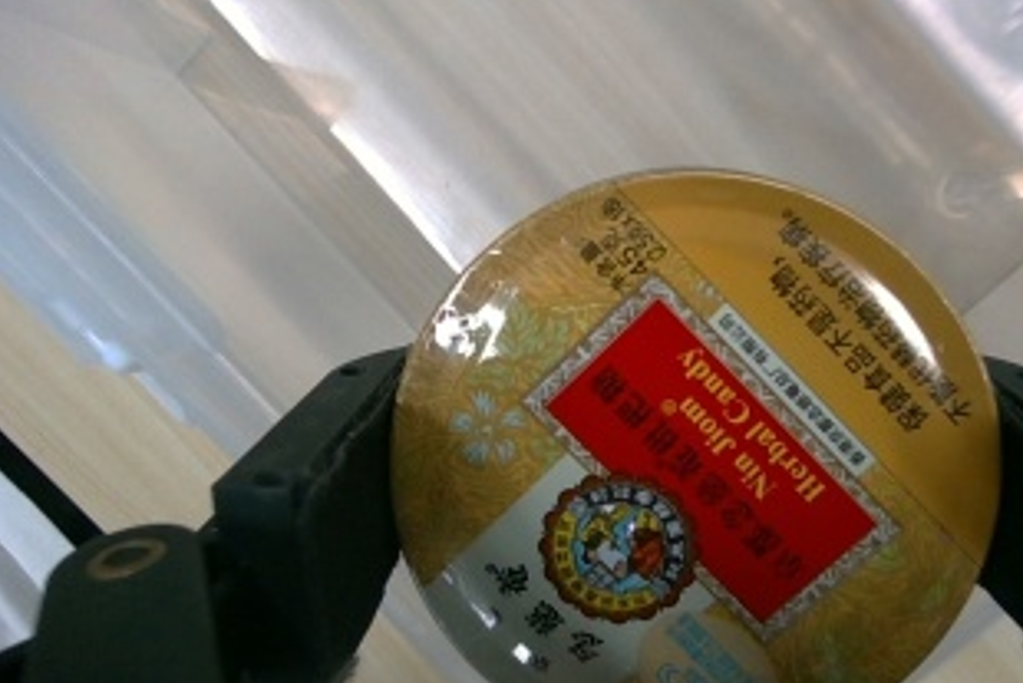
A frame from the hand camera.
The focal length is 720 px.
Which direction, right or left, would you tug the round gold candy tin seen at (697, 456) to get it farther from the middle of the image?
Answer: right
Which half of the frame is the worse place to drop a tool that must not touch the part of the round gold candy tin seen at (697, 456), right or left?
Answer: right
